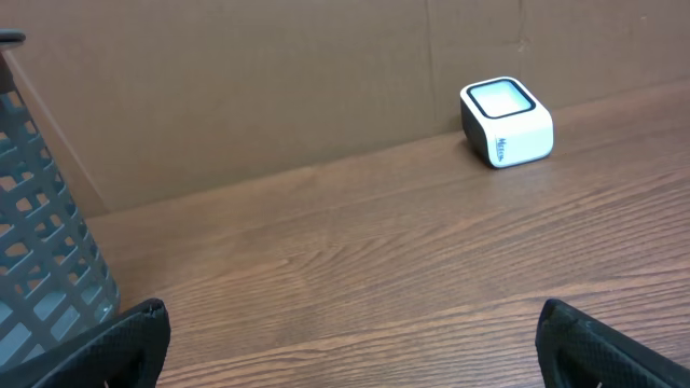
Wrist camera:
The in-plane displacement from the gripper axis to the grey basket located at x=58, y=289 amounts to 8.9 in to the left and 4.5 in down.
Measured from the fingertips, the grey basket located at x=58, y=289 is 11.4 in away.
